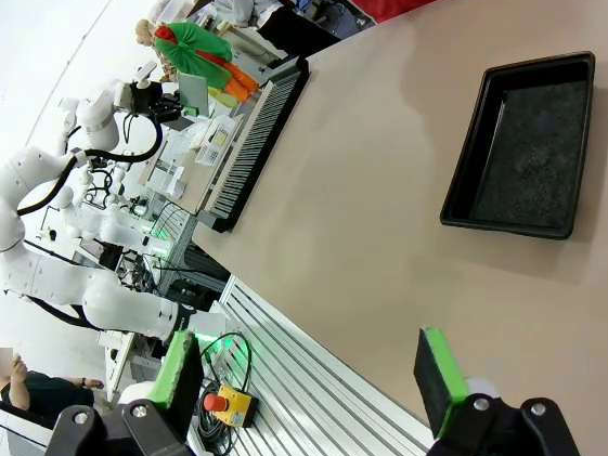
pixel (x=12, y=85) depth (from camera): 398 cm
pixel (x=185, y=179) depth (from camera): 235 cm
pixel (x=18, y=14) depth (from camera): 375 cm
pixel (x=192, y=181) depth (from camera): 219 cm
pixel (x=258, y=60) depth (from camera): 495 cm
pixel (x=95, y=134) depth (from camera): 95 cm
